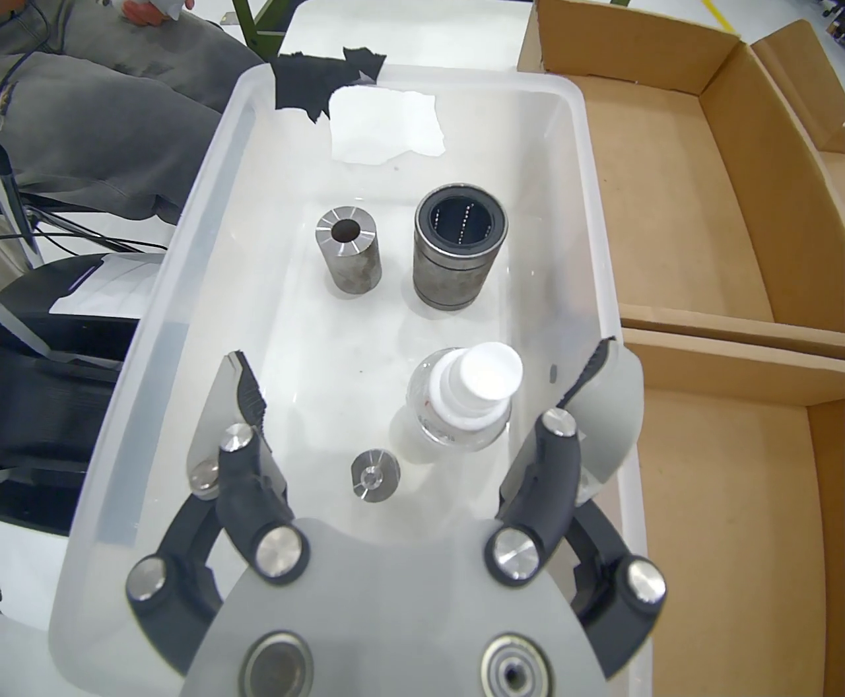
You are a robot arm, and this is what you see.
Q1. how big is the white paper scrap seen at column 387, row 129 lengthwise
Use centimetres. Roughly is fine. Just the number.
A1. 7

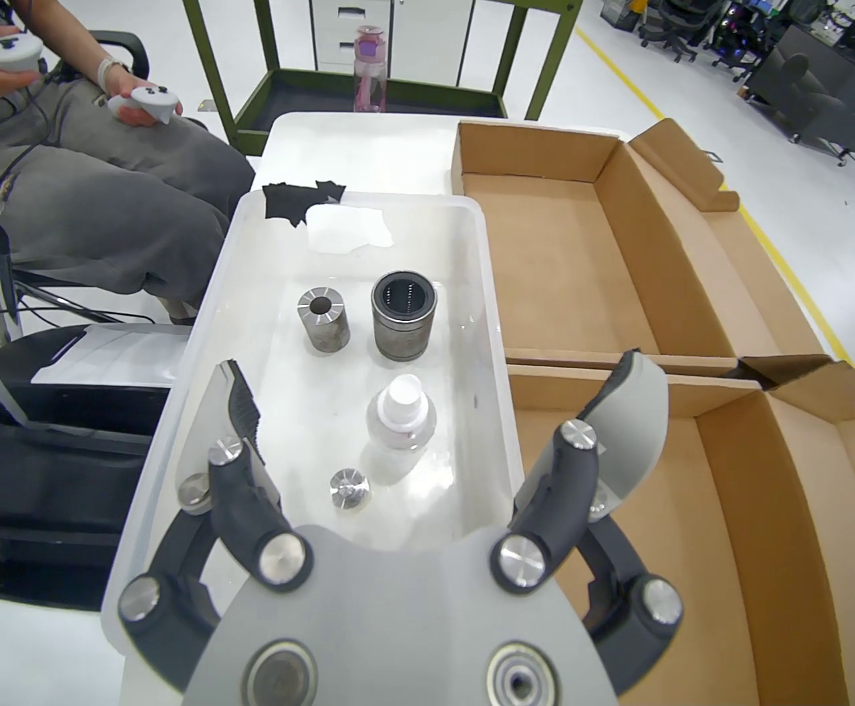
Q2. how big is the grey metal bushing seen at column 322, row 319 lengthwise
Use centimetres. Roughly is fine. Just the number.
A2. 6

